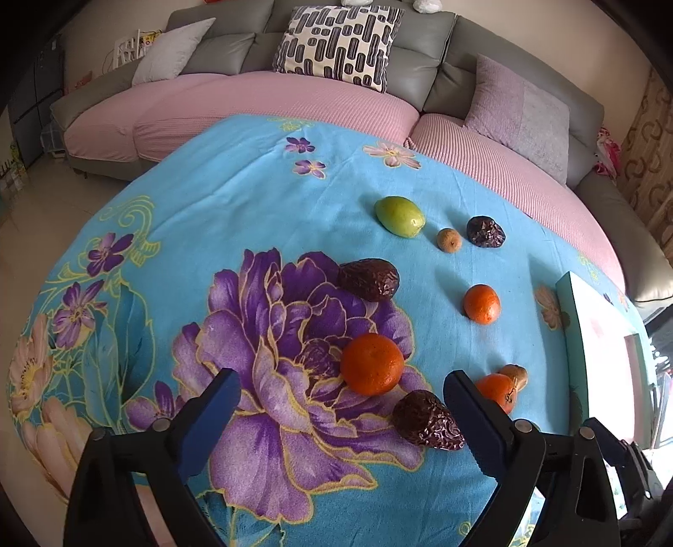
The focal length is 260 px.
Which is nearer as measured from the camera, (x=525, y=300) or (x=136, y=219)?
(x=136, y=219)

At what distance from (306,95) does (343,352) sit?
60.1 centimetres

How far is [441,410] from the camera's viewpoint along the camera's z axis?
13.4 centimetres

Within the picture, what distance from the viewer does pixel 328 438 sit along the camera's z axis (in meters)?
0.14

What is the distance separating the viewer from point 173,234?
18.4 centimetres

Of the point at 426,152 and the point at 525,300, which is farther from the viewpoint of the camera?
the point at 426,152

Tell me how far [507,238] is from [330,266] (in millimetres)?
254

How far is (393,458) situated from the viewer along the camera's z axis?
0.443ft

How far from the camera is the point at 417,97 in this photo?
0.70 metres

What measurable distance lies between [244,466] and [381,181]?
0.31 metres

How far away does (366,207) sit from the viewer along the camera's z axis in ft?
0.84

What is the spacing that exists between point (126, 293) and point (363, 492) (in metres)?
0.21

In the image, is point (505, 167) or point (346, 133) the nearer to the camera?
point (346, 133)

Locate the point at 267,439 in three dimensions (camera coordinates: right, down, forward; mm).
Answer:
(-43, 82, 129)

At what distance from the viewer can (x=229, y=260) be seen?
185 mm

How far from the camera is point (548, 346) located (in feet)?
0.68

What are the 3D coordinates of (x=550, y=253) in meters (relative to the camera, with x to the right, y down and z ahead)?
(0.328, -0.069, 0.303)

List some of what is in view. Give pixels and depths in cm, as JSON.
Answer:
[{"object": "tangerine", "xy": [371, 365], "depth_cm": 14.2}, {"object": "dark date", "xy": [427, 420], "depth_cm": 12.8}]
